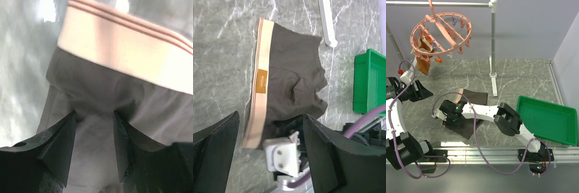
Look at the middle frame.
Measured left/right from the fingertips, the underwear at column 289, row 76 sits 4 cm to the right.
Looking through the camera, the underwear at column 289, row 76 is about 42 cm away.
